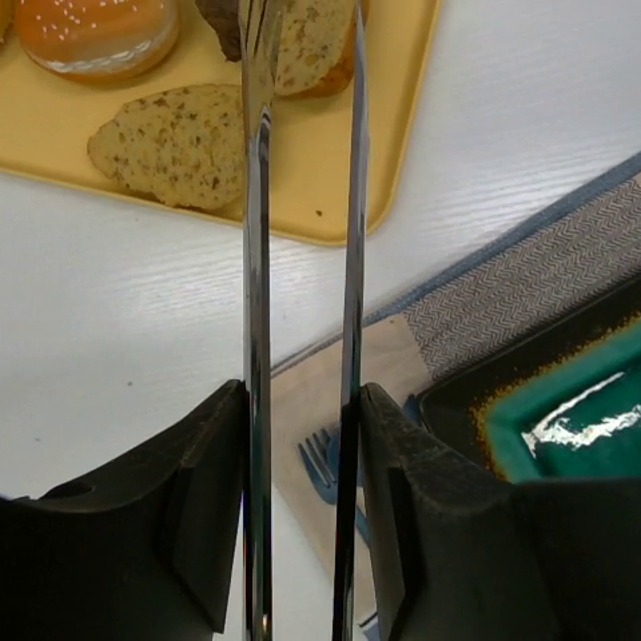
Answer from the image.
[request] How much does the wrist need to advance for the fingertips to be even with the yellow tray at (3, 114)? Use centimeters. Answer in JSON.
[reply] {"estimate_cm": 19.9}
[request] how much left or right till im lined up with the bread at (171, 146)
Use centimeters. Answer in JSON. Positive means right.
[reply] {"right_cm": -7.3}
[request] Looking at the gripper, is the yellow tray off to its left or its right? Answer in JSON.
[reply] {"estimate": "left"}
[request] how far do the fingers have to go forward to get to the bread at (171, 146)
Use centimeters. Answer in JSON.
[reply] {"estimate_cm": 16.1}
